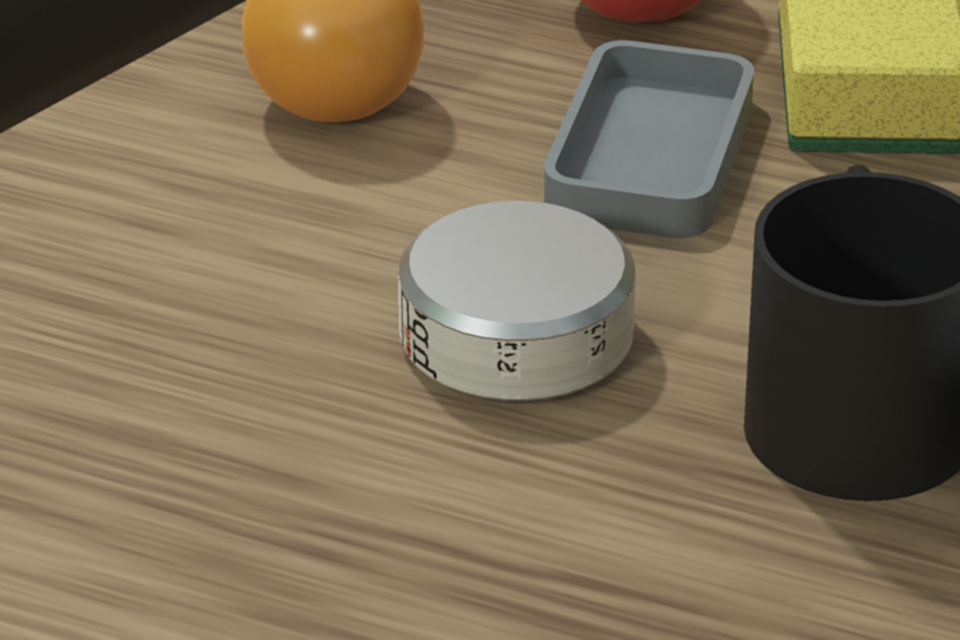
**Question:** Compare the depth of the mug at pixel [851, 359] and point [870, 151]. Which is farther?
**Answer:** point [870, 151]

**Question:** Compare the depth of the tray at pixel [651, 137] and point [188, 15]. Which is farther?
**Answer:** tray at pixel [651, 137]

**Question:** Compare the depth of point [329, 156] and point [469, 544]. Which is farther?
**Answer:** point [329, 156]

